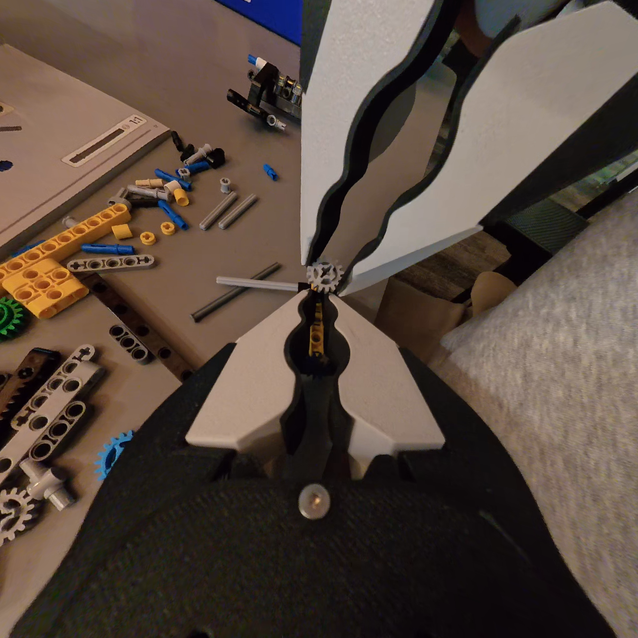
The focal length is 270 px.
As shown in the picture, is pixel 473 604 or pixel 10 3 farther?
pixel 10 3

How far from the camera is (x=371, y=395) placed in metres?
0.076

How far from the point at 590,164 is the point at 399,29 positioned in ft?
0.177

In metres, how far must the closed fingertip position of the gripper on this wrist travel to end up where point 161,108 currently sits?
0.206

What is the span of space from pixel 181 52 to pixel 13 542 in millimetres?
366

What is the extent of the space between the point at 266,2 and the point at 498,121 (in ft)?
1.281

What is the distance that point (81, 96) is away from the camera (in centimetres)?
19.0

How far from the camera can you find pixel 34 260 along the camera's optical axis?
0.132 metres

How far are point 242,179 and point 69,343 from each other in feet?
0.498

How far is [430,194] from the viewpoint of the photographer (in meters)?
0.078

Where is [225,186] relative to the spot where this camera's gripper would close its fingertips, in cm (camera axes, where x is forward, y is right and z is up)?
(3.4, -6.5, 7.8)

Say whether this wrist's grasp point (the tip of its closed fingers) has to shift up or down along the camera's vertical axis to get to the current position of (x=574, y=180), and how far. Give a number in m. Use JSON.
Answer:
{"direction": "up", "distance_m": 0.018}

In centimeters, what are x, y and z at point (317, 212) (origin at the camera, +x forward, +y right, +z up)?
(10.0, -0.1, 4.0)

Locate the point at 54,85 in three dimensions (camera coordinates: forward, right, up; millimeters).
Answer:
(187, -185, 163)

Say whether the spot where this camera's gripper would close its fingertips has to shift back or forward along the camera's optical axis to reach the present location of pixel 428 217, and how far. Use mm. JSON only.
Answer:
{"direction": "back", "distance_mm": 71}

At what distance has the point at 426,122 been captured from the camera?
319 mm

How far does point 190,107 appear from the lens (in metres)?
0.221

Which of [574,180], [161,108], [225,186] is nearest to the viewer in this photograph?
[574,180]

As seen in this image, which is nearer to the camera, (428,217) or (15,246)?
(428,217)

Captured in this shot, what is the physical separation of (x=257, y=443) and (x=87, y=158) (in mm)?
214

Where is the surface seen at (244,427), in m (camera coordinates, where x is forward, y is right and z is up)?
(0.067, -0.019, -0.027)

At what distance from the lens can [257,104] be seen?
218 millimetres

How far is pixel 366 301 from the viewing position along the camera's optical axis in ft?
0.605

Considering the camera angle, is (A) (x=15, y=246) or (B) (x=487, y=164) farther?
(A) (x=15, y=246)

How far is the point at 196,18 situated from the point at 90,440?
0.409m

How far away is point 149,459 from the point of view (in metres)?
0.060

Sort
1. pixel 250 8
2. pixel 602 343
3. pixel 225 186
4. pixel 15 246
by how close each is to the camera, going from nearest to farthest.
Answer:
pixel 602 343 < pixel 15 246 < pixel 225 186 < pixel 250 8
